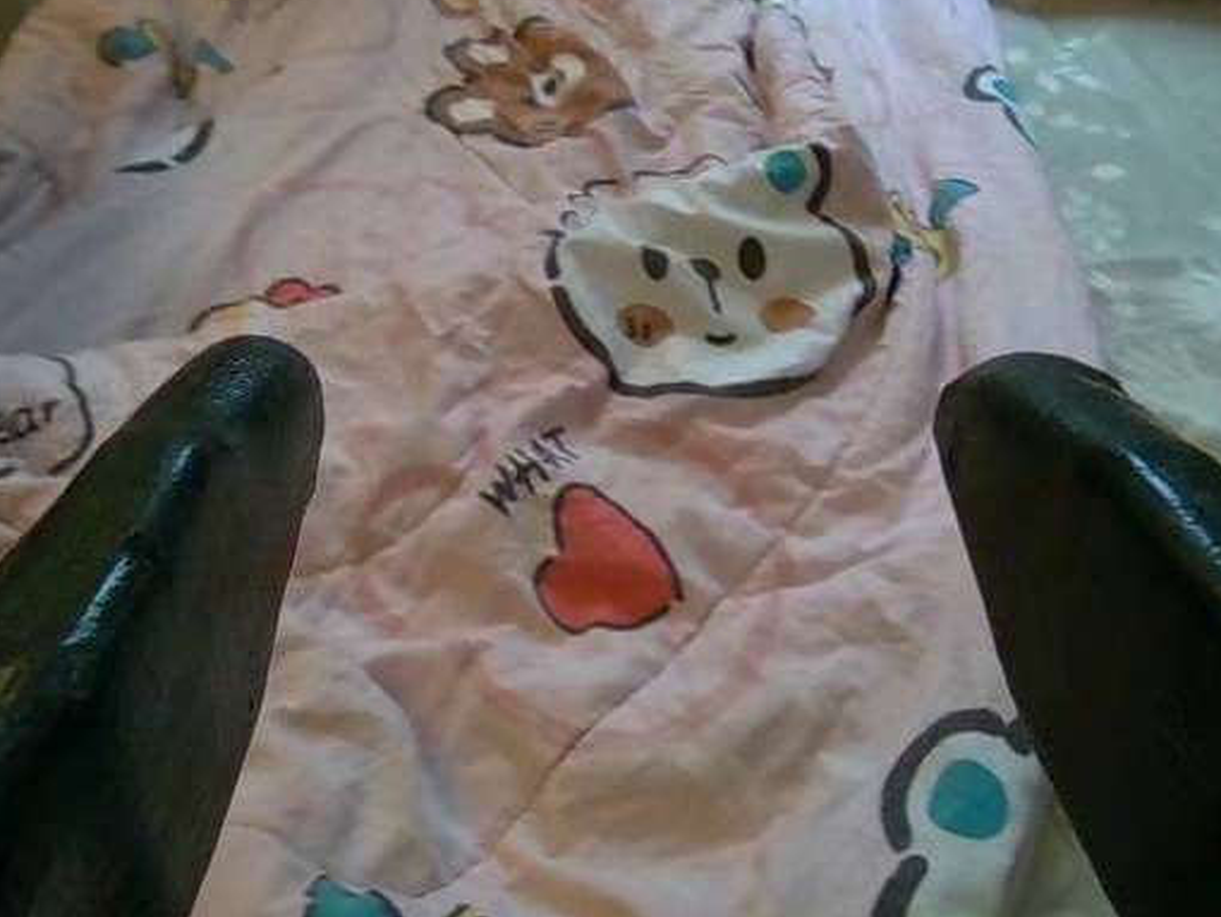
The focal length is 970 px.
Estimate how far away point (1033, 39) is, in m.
0.912
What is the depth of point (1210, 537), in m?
0.065
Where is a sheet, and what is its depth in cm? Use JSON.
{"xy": [633, 262], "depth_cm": 55.9}
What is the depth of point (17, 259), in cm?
56.6
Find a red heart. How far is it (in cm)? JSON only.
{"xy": [611, 578], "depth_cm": 44.4}
